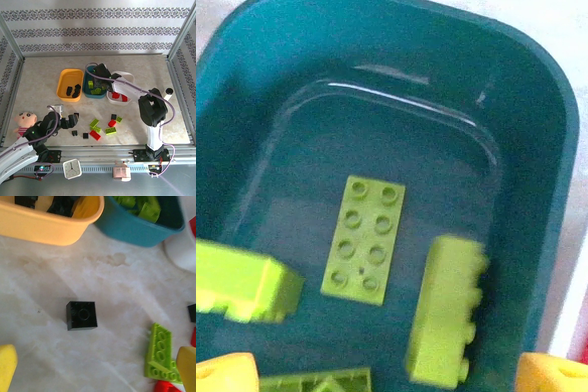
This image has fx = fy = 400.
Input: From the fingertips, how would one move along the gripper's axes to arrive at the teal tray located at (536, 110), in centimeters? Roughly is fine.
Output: Right by 7 centimeters; up by 4 centimeters; forward by 12 centimeters.
